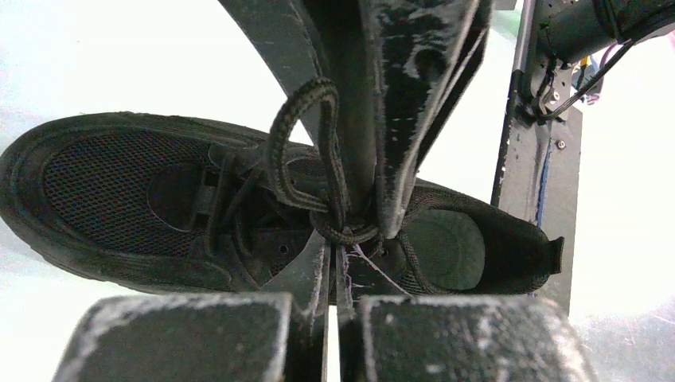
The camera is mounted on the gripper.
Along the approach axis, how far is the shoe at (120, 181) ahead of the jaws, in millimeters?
Looking down the gripper's axis, the fingertips are behind the shoe at (120, 181) by 13 mm.
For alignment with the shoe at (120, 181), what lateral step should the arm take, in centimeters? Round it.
Compared with the fingertips, the shoe at (120, 181) sits off to the side by 9 cm to the left.
